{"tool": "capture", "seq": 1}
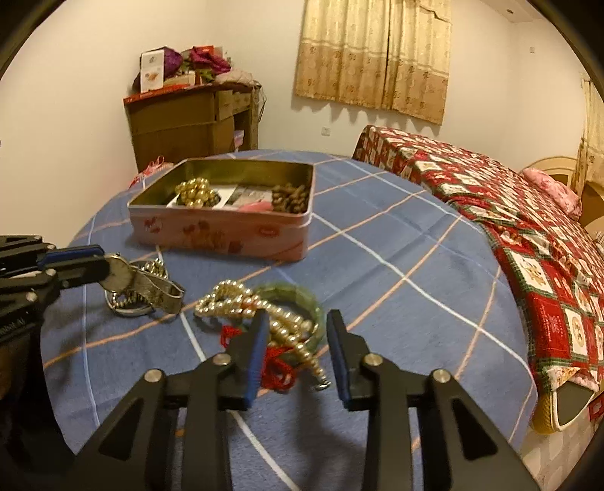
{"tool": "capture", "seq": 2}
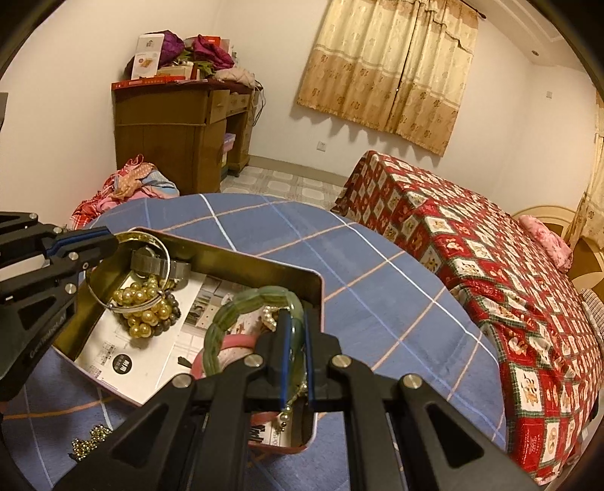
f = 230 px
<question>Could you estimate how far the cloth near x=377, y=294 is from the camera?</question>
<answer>Estimated at 10.5 inches.</answer>
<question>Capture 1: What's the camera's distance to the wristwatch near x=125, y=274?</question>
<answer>5.3 inches, roughly.</answer>
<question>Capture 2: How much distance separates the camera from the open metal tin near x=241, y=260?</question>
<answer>That's 8.2 inches.</answer>
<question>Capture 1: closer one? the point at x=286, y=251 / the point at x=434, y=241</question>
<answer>The nearer one is the point at x=286, y=251.</answer>
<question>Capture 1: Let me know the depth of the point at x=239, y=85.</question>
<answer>About 47.9 inches from the camera.</answer>
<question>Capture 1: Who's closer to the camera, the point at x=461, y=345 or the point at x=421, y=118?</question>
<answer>Closer: the point at x=461, y=345</answer>
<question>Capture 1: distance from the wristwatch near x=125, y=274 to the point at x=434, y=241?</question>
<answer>My estimate is 12.7 inches.</answer>
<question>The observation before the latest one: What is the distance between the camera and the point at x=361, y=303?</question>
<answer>The point at x=361, y=303 sits about 7.1 inches away.</answer>
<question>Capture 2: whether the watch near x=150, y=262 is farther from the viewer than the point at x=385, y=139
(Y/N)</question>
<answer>N.</answer>
